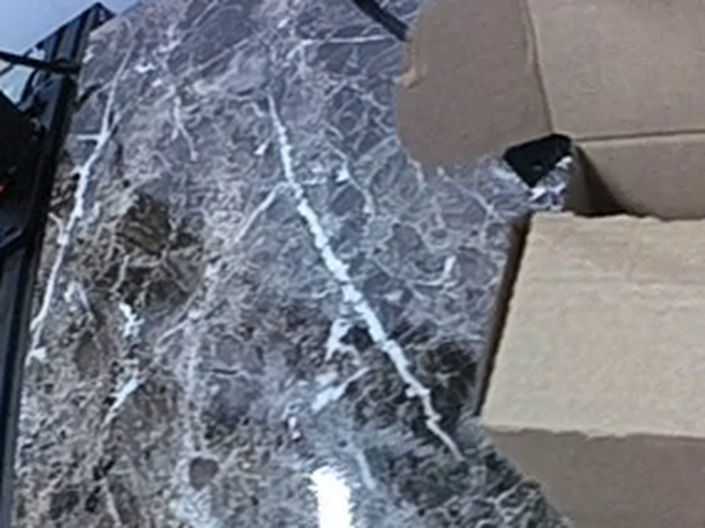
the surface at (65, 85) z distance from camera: 0.677 m
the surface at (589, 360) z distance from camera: 0.173 m
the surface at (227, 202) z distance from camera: 0.461 m
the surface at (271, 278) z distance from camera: 0.404 m
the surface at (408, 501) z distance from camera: 0.296 m
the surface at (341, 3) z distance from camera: 0.533 m
